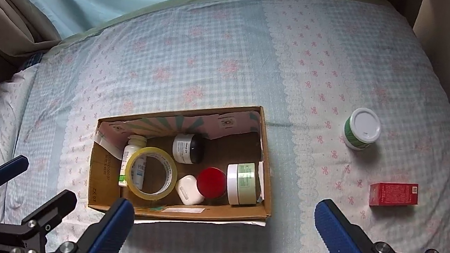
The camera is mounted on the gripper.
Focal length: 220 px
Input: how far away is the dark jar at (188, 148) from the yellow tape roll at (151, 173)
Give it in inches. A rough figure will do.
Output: 4
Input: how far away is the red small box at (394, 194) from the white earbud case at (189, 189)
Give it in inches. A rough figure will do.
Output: 15
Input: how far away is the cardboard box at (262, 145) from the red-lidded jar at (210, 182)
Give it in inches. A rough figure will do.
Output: 4
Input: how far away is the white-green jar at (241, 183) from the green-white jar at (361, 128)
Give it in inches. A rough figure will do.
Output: 9
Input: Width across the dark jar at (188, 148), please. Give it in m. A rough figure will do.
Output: 0.06
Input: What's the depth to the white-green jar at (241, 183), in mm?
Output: 318
